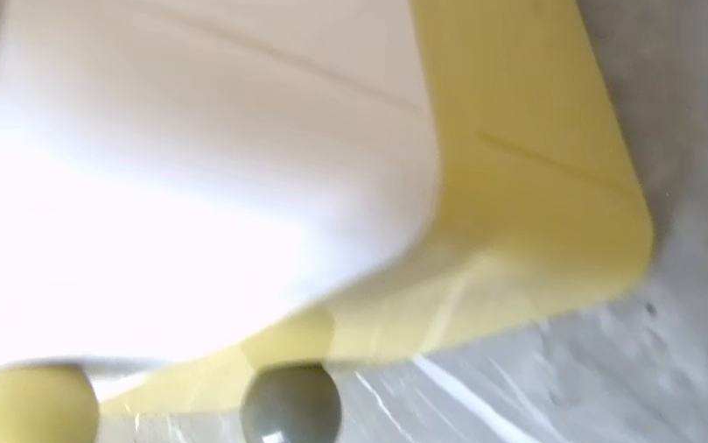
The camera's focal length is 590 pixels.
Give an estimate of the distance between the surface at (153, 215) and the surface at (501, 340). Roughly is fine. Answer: About 12 cm
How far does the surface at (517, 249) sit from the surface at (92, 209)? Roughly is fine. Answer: About 7 cm
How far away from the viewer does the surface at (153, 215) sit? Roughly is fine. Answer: About 7 cm
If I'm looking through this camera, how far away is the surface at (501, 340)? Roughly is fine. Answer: About 17 cm
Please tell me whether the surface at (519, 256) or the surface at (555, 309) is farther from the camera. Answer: The surface at (555, 309)
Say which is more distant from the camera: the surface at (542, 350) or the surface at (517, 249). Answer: The surface at (542, 350)
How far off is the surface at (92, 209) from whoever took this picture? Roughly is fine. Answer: About 7 cm
